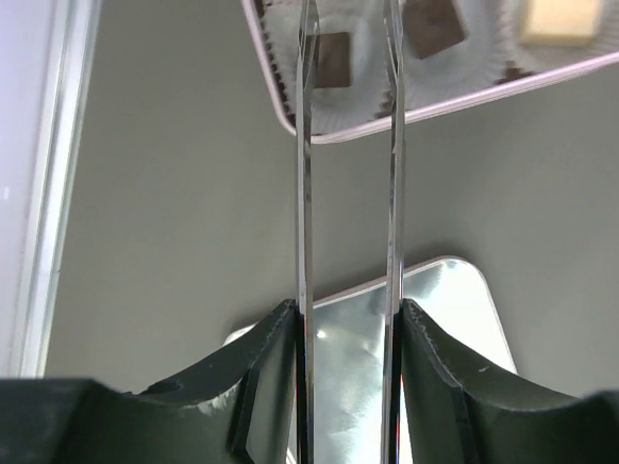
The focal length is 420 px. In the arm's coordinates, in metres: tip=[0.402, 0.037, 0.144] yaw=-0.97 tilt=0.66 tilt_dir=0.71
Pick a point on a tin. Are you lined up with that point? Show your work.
Tin: pixel (468, 97)
Spot straight below the gripper: (366, 244)
Error right in the image ≈ 0.050 m
Error up in the image ≈ 0.082 m
Image right, in the arm's axes = (cos(yaw), sin(yaw)) = (cos(-0.97), sin(-0.97)) = (0.565, -0.825)
Image up, in the arm's axes = (-sin(yaw), cos(yaw)) = (0.825, 0.565)
Move = error right × image right + error up × image up = 0.050 × (0.565, -0.825) + 0.082 × (0.825, 0.565) = (0.096, 0.005) m
Target = tip + move = (0.402, 0.037) + (0.096, 0.005) = (0.498, 0.042) m
Distance to move = √(0.096² + 0.005²) = 0.096 m
Lined up (within 0.02 m)? 0.096 ≥ 0.02, so no
